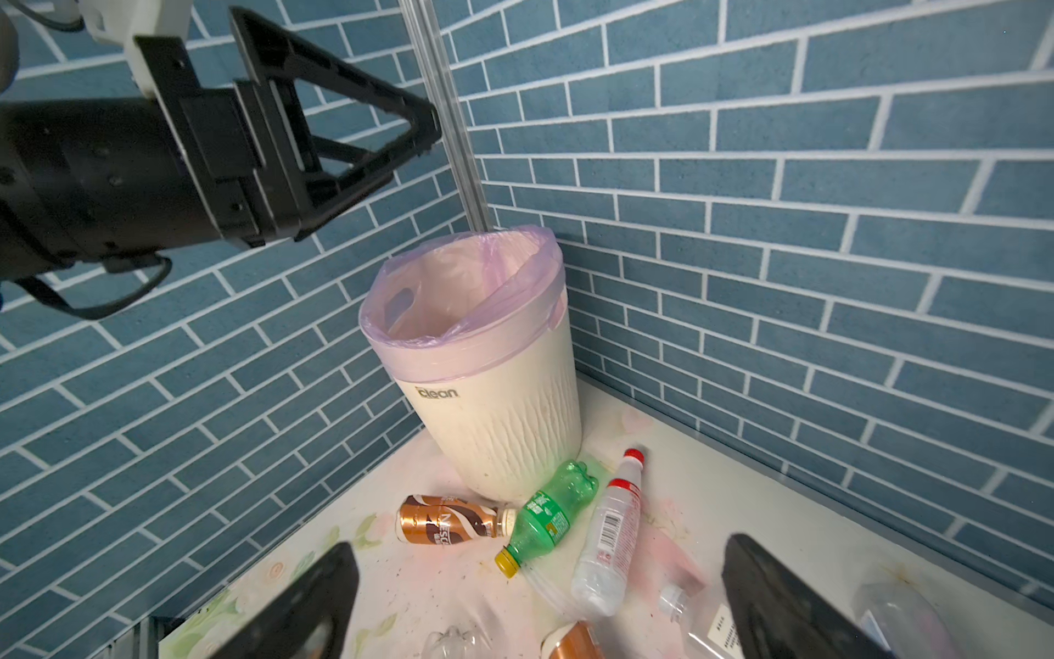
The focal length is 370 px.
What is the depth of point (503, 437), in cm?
47.0
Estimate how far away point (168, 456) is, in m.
0.509
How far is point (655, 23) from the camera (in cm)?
35.3
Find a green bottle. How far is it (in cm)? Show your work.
Pixel: (547, 515)
Edge pixels: (526, 503), (564, 535)
Span in the image = sqrt((564 - 526)^2 + (535 - 503)^2) = 50 px
Actual span: about 6.1 cm
Depth = focal length * actual span / span in the image = 370 * 6.1 / 50 = 45.1 cm
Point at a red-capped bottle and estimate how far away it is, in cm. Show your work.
Pixel: (598, 582)
Edge pixels: (590, 526), (636, 536)
Span in the image = sqrt((636 - 590)^2 + (536 - 526)^2) = 47 px
Actual span: about 5.6 cm
Depth = focal length * actual span / span in the image = 370 * 5.6 / 47 = 44.1 cm
